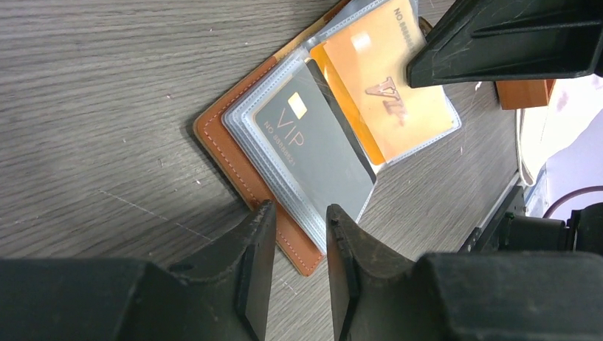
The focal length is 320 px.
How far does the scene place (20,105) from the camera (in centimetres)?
9.5

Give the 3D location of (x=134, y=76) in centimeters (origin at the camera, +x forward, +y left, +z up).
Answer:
(11.6, 6.1, 3.4)

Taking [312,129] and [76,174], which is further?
[312,129]

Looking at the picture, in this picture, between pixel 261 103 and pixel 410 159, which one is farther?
pixel 410 159

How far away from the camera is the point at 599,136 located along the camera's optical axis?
0.55 m

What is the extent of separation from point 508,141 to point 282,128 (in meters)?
0.42

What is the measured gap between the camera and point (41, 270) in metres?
0.03

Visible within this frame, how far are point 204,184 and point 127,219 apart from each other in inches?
1.25

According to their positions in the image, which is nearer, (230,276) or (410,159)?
(230,276)

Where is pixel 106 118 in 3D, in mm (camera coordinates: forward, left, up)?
(110, 67, 18)

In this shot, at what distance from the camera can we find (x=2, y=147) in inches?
3.63

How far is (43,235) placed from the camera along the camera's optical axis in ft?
0.32

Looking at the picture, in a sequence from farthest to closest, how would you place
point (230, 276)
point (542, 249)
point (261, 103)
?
point (542, 249)
point (261, 103)
point (230, 276)

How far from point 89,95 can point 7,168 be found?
0.03m

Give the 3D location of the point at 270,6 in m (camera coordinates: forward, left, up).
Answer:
(0.156, 0.015, 0.081)

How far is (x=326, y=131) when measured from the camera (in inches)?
6.50

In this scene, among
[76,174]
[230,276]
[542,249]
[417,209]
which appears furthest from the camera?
[542,249]

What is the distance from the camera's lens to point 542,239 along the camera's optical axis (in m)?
0.36

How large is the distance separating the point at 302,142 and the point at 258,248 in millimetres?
72

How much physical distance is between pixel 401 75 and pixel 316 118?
5.2 centimetres

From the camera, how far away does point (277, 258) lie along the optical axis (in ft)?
0.53

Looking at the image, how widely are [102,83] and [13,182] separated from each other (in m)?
0.04

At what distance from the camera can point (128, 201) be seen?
11.5cm
